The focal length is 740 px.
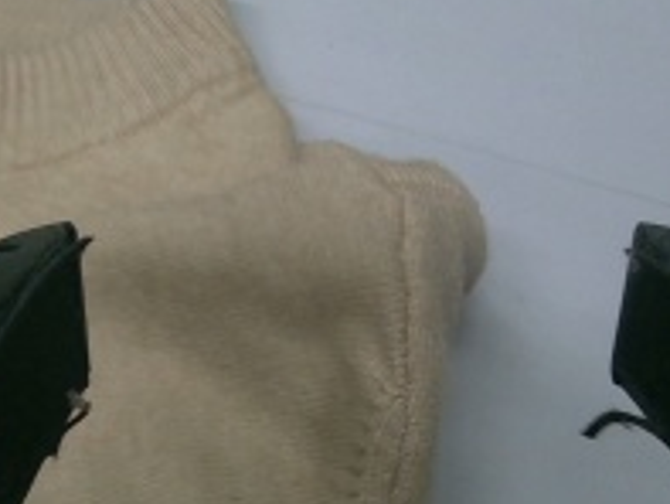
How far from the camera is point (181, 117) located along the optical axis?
0.634 feet

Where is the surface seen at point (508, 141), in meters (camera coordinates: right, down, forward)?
(0.044, -0.029, 0.193)

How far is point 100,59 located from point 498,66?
111 mm

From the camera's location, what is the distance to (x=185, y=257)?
6.05 inches

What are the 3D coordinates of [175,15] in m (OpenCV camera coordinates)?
(-0.045, -0.067, 0.207)

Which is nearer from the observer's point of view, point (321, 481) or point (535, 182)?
point (321, 481)

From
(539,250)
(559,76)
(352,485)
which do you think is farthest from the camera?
(559,76)

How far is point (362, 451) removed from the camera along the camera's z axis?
13.8 cm

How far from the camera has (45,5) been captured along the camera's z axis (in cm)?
22.3

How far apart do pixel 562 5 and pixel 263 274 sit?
134mm

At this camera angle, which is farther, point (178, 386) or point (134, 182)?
point (134, 182)

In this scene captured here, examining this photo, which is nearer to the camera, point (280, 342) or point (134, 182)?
point (280, 342)

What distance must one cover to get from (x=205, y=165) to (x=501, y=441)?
94 mm

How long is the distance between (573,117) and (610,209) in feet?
0.100

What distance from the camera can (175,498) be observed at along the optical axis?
0.447ft

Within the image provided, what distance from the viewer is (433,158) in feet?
0.625

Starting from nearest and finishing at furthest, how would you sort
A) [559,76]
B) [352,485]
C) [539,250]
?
[352,485]
[539,250]
[559,76]

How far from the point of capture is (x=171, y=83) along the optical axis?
0.651ft

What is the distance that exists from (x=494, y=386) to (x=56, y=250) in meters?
0.099

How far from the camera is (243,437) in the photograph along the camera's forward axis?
0.466 ft

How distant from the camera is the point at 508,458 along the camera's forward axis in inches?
5.82

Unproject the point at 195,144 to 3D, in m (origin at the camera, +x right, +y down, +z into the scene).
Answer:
(-0.036, -0.027, 0.188)
